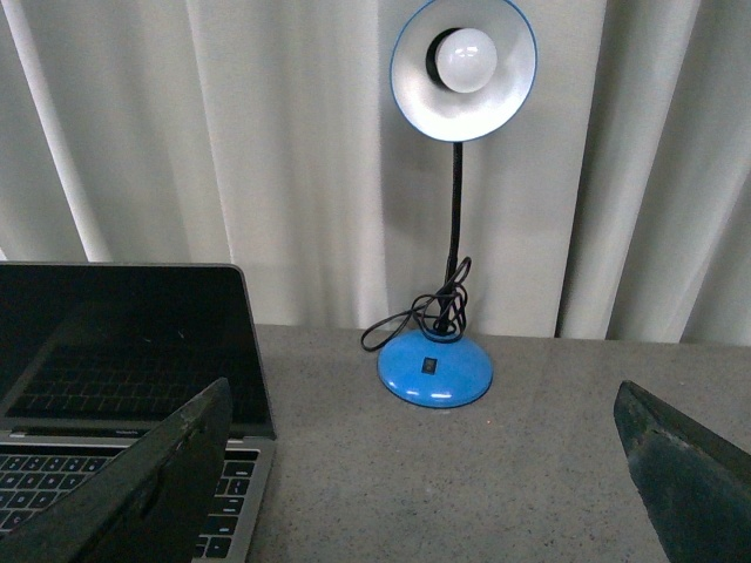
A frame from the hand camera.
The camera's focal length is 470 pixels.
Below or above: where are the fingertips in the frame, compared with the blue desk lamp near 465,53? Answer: below
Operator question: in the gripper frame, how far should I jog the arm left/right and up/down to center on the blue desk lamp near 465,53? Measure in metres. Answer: right: 0.063 metres; up: 0.045 metres
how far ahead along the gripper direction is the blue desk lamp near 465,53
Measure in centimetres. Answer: approximately 34.3 centimetres
